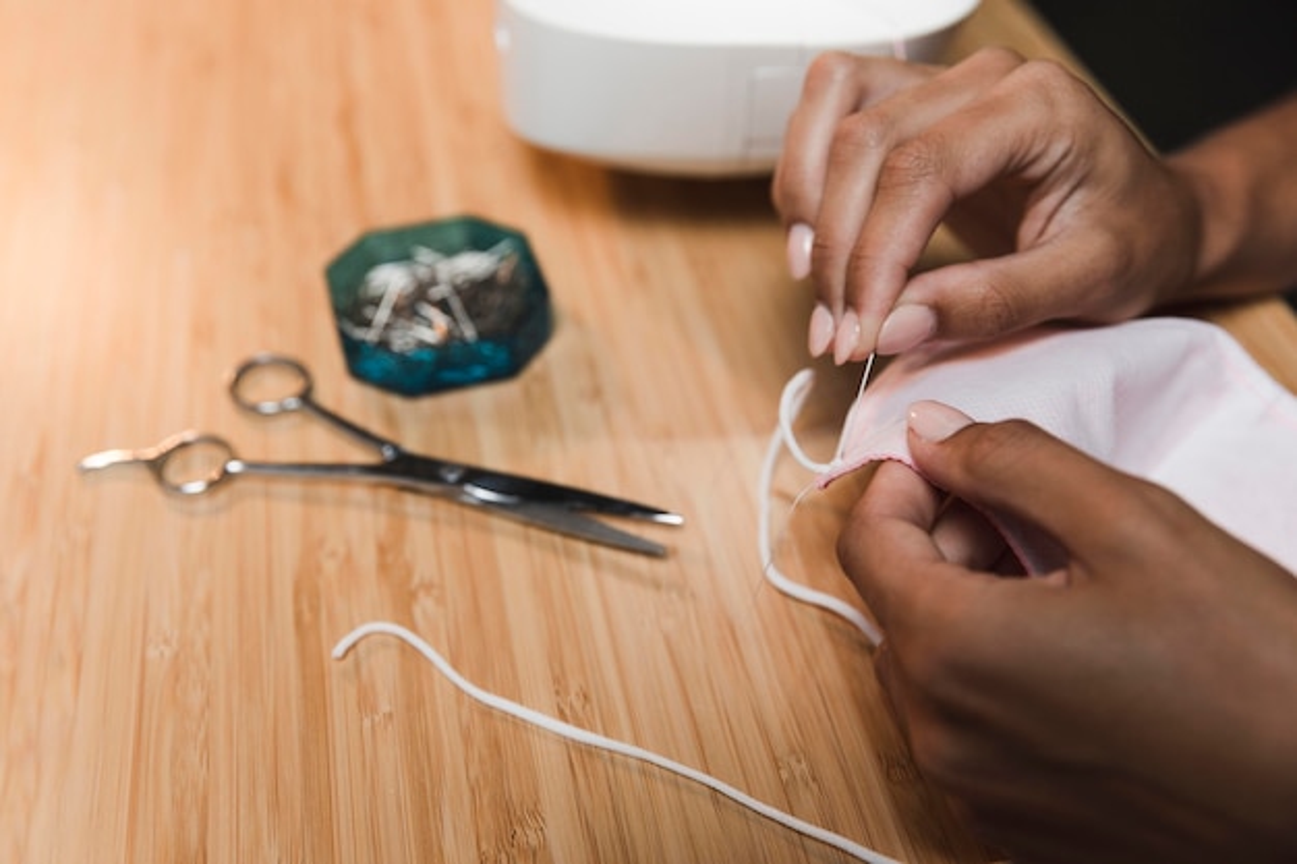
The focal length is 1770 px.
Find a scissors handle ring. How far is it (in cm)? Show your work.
Location: (191, 463)
Edge pixels: (150, 469), (233, 456)
Apparent span = √((233 - 150)² + (469 - 456)²) = 84 px
Actual span ≈ 2.3 cm
Distance = focal length · actual span / apparent span = 1770 · 2.3 / 84 = 48.5 cm
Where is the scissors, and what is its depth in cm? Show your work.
Location: (390, 467)
Edge pixels: (83, 458), (680, 521)
Apparent span = √((680 - 83)² + (521 - 458)²) = 600 px
Actual span ≈ 16.1 cm
Distance = focal length · actual span / apparent span = 1770 · 16.1 / 600 = 47.5 cm
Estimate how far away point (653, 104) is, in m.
0.524
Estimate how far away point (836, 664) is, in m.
0.447
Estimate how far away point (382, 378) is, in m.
0.503
